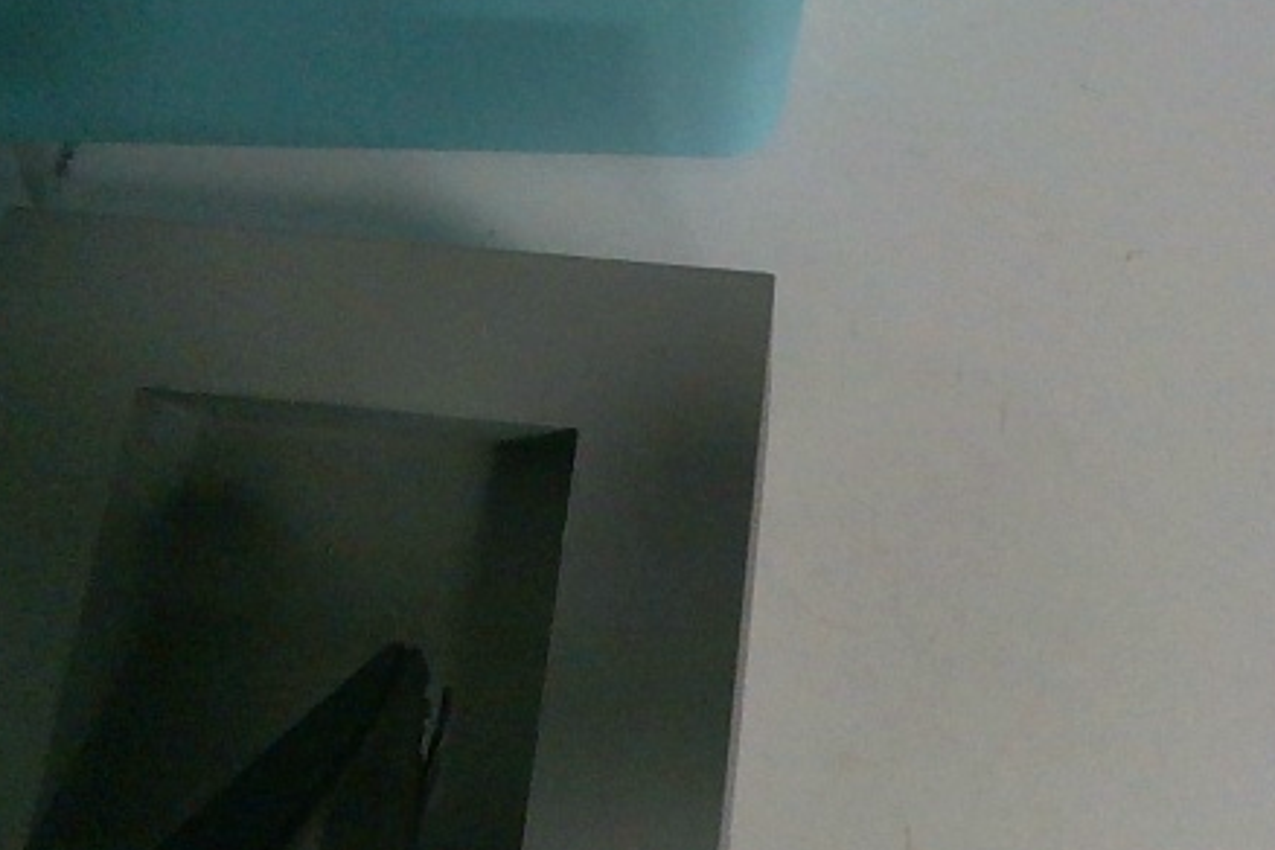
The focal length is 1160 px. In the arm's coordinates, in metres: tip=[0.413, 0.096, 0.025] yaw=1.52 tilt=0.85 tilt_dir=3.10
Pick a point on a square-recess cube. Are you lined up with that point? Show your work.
Square-recess cube: pixel (653, 557)
Going straight down, the gripper lands at: (800, 723)
Gap right in the picture ≈ -0.019 m
Gap up in the picture ≈ 0.013 m
Picture right, in the arm's axes = (cos(yaw), sin(yaw)) = (cos(1.52), sin(1.52)) = (0.051, 0.999)
Picture up, in the arm's axes = (-sin(yaw), cos(yaw)) = (-0.999, 0.051)
Move = gap right × picture right + gap up × picture up = -0.019 × (0.051, 0.999) + 0.013 × (-0.999, 0.051) = (-0.014, -0.018) m
Goal = tip + move = (0.413, 0.096) + (-0.014, -0.018) = (0.399, 0.078) m
Length of the move = √((-0.014)² + (-0.018)²) = 0.023 m
Lined up (within 0.02 m)? 0.023 ≥ 0.02, so no
